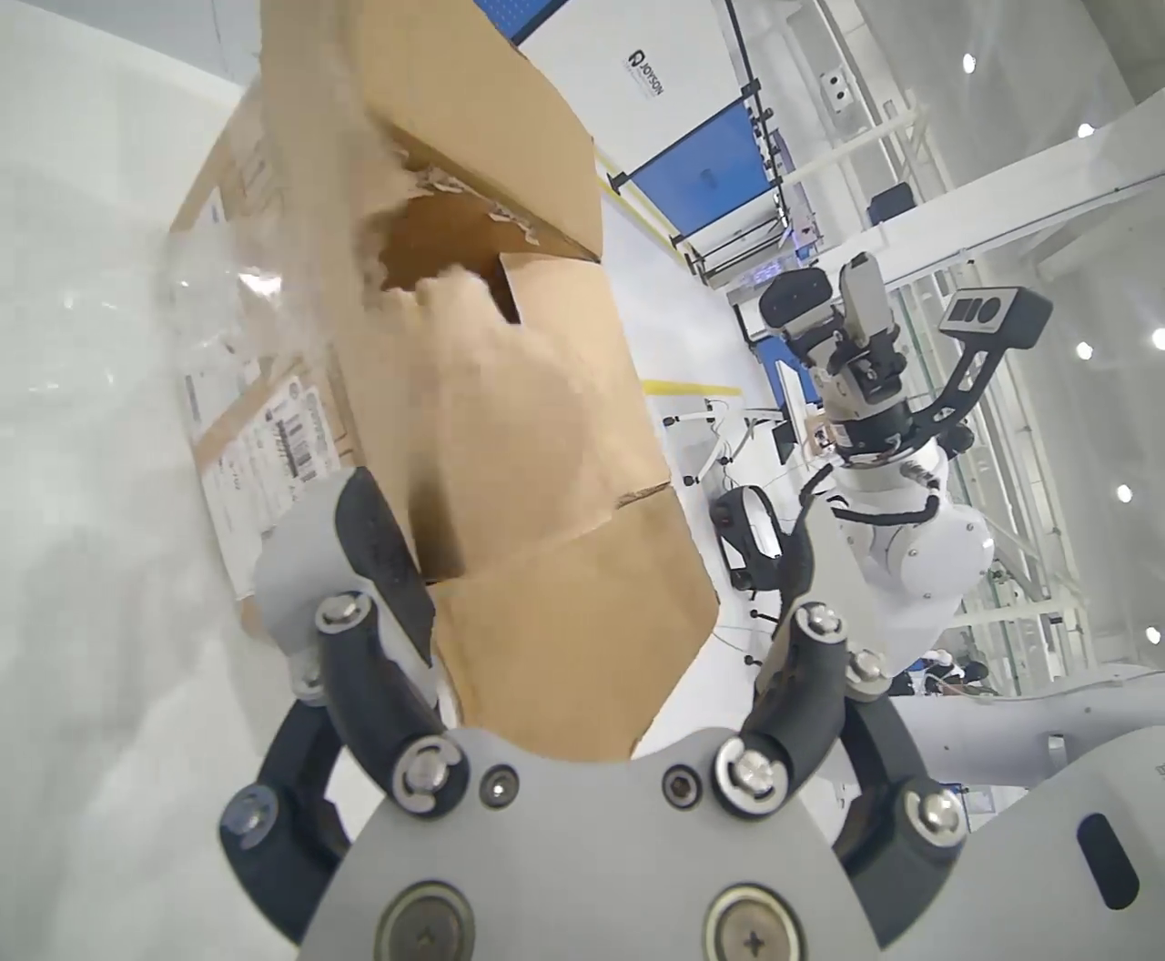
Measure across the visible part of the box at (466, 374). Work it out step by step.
Real size ≈ 33.8 cm
Edge pixels: (195, 449), (621, 332)
Size in pixels = sqrt((621 - 195)^2 + (449 - 332)^2) = 442 px
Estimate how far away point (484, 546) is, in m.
0.20
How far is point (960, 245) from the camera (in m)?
5.12
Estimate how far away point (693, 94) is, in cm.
257.0
